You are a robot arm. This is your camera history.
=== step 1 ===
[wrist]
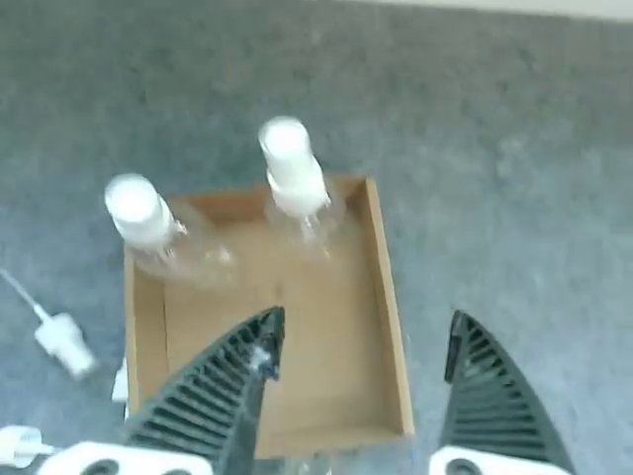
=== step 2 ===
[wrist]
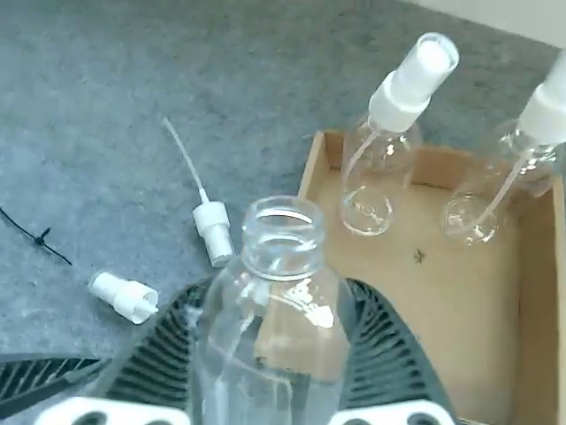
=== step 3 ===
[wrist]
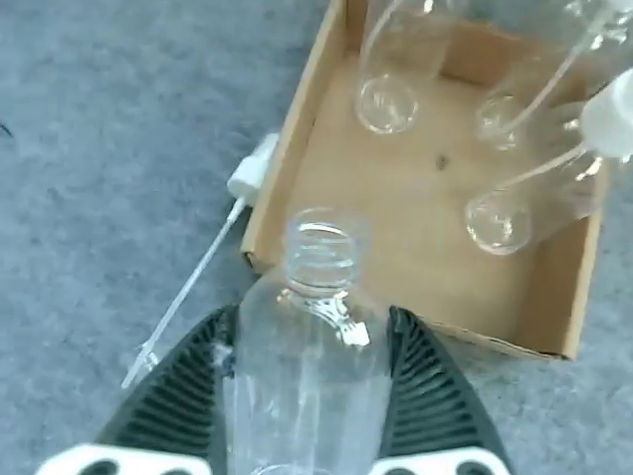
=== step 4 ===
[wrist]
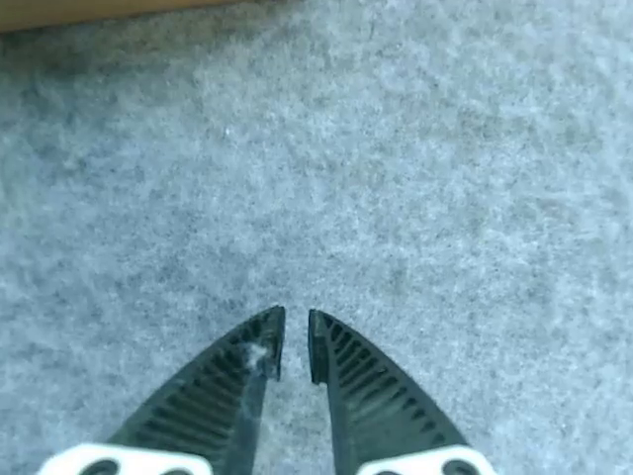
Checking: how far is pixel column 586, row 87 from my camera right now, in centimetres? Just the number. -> 15.2
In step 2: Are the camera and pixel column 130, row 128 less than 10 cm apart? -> Nope
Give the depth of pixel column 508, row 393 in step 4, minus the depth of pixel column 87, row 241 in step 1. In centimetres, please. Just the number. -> -17.7
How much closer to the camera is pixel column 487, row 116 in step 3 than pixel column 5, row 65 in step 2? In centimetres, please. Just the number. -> 11.6
